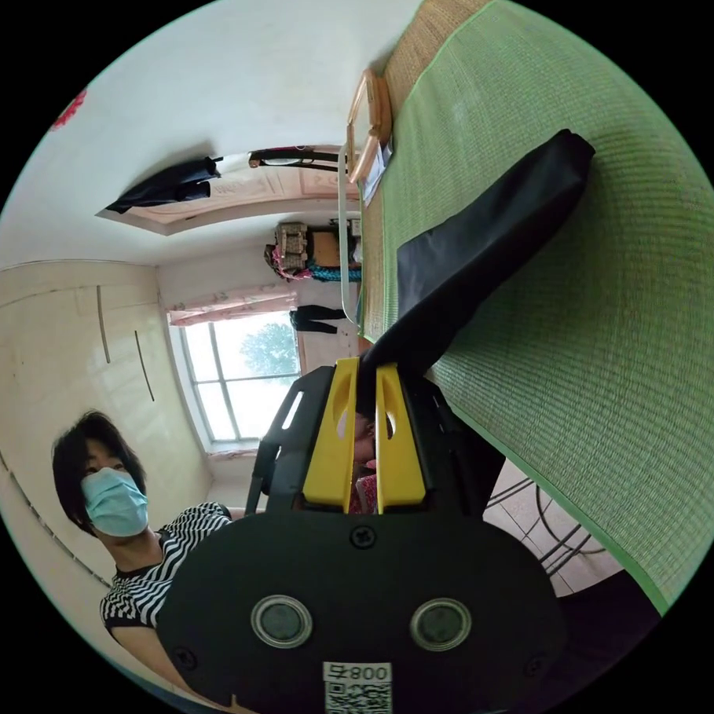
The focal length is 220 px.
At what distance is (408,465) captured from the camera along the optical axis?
6.6 centimetres

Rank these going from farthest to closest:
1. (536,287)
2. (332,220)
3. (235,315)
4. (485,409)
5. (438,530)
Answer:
(235,315)
(332,220)
(485,409)
(536,287)
(438,530)

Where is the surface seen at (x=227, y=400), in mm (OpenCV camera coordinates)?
(-2158, 701, 3248)

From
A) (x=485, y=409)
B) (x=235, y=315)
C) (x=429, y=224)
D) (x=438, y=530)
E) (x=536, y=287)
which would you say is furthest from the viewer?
(x=235, y=315)

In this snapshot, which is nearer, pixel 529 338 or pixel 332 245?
pixel 529 338

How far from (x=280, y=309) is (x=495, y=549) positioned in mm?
2936

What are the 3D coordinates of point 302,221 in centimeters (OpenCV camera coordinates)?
(-53.7, -131.1, 188.7)

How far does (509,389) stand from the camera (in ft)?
0.67

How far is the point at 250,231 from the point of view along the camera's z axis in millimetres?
1935

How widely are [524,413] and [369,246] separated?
711 millimetres

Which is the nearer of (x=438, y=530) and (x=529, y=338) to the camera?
(x=438, y=530)

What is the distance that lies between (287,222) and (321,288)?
3.318 ft

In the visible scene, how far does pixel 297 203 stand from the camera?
1573 mm

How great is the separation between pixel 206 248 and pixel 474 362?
119.56 inches

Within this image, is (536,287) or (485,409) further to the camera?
(485,409)

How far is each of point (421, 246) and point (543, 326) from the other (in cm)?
22.2

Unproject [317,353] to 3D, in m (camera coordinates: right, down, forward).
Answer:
(-0.546, -0.058, 3.025)

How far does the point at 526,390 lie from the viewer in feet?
0.59

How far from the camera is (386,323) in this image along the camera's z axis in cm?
60.9

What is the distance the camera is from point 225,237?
1.96m

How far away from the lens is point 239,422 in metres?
3.41

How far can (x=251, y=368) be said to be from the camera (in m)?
3.16

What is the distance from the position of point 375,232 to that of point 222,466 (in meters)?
4.26
